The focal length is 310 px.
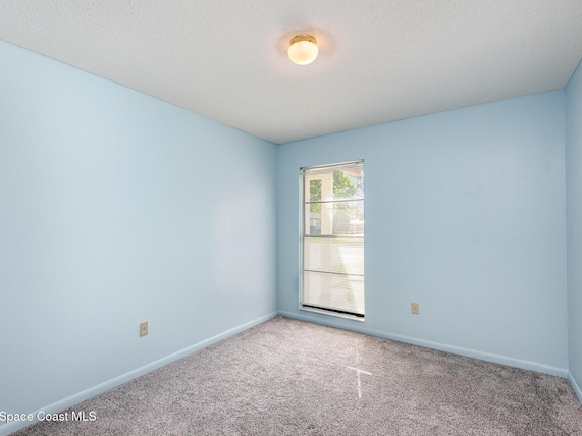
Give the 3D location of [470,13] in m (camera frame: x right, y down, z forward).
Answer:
(0.99, -1.13, 1.71)

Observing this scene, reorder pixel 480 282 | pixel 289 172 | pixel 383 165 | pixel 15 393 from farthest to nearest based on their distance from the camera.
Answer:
pixel 289 172 → pixel 383 165 → pixel 480 282 → pixel 15 393

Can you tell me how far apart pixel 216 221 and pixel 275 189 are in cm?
120

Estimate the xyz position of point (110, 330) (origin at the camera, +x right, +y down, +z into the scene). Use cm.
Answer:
(-144, 90, 240)

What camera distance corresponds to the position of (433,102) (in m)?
2.93

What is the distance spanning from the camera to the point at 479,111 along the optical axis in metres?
3.00

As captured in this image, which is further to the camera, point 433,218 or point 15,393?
point 433,218

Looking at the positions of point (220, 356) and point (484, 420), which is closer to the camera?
point (484, 420)

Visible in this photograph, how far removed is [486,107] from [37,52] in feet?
12.1

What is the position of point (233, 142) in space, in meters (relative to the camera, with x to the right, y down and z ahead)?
(-0.69, -0.91, 3.65)

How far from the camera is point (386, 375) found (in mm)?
2634

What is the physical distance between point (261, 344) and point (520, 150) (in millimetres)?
3123

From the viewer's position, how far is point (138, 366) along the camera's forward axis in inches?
102

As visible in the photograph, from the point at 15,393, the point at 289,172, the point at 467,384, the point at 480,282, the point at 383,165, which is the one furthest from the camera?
the point at 289,172

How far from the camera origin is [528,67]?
230 centimetres

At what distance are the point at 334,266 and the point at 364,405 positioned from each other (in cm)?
192

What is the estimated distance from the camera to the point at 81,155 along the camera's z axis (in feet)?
7.35

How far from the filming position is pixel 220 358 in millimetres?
2936

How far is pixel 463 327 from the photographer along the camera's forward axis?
306cm

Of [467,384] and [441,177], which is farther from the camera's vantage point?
[441,177]

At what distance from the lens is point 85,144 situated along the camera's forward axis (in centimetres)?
227

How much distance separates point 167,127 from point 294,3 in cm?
177

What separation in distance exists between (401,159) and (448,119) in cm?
59
